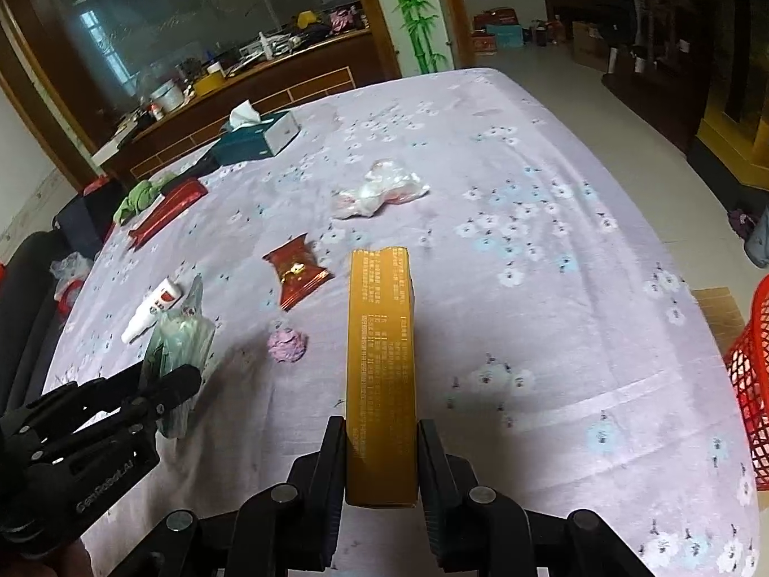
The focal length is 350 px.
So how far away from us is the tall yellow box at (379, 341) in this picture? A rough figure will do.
0.13 meters
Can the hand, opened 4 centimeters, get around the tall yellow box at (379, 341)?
yes
